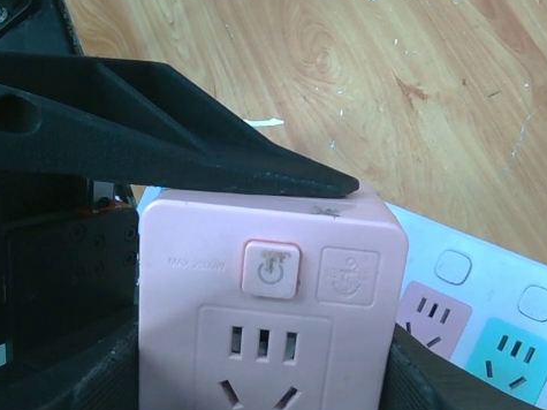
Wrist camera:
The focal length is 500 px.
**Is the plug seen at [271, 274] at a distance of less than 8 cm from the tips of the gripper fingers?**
yes

